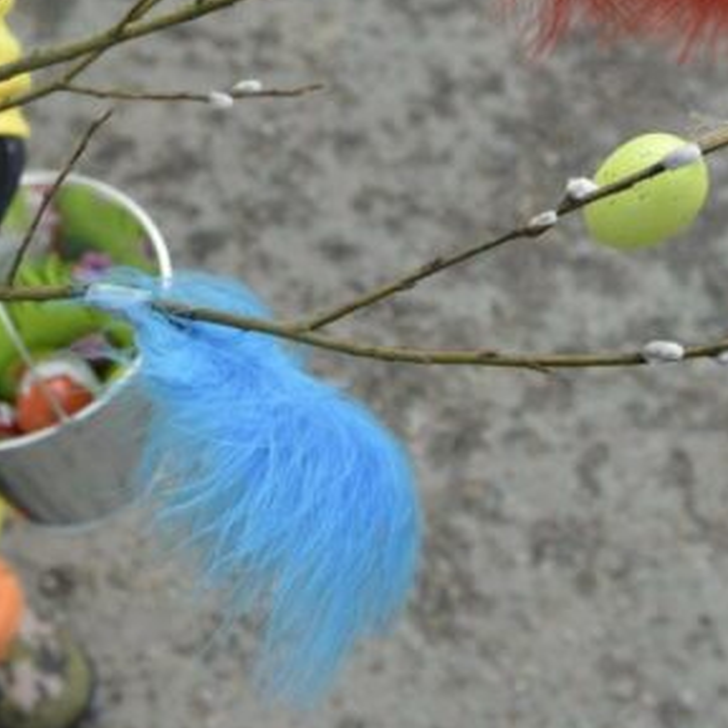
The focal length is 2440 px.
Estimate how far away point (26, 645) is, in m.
1.349
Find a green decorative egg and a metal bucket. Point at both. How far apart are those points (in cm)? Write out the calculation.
Green decorative egg: pixel (645, 198), depth: about 83.7 cm
Metal bucket: pixel (56, 451), depth: about 103.3 cm
Difference across the image: about 24.3 cm
Depth difference = 103.3 - 83.7 = 19.6 cm
Straight-line distance = sqrt(difference across the image^2 + depth difference^2) = sqrt(24.3^2 + 19.6^2) = 31.2 cm
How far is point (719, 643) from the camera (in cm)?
139.0
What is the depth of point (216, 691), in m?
1.379
